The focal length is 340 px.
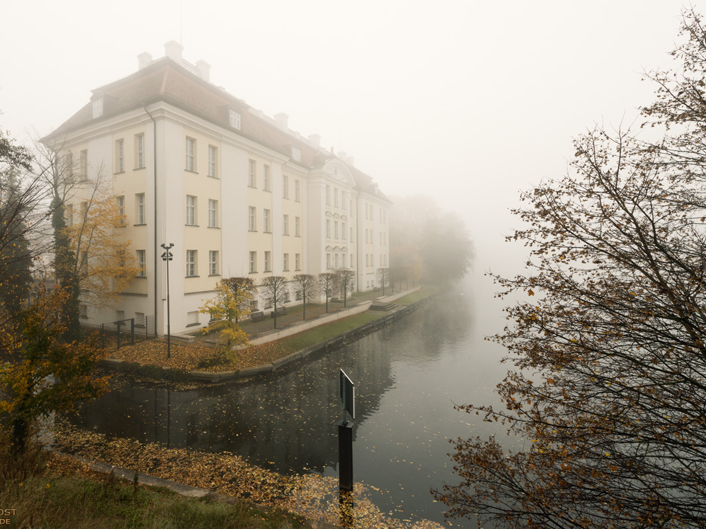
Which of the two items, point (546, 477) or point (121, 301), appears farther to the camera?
point (121, 301)

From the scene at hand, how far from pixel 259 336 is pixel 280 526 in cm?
1230

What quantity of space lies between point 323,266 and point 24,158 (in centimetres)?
2125

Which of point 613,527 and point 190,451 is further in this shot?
point 190,451

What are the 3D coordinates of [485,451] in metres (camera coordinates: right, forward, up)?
(1.99, 5.21, -2.84)

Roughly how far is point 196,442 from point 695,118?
412 inches

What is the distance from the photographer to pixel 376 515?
565cm

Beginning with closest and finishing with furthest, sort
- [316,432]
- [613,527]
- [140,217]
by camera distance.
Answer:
[613,527] < [316,432] < [140,217]

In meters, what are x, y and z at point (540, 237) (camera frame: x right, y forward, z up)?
(2.57, 4.77, 0.37)

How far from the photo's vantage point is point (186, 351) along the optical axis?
14001 millimetres

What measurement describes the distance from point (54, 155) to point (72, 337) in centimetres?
1058

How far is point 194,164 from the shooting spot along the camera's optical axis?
1836cm

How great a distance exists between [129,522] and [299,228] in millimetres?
25944

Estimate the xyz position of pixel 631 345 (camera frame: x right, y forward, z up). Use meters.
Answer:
(3.38, 4.27, -0.99)

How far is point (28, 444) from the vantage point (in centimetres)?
603

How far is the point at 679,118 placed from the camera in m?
4.40

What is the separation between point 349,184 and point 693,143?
31639 mm

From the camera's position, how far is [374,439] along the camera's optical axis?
8594 millimetres

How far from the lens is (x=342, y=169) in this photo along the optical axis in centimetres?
3336

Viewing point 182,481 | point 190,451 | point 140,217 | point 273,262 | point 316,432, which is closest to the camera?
point 182,481

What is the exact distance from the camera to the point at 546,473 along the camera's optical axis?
174 inches

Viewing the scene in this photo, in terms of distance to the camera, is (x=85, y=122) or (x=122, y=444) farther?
(x=85, y=122)

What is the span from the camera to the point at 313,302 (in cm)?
2922
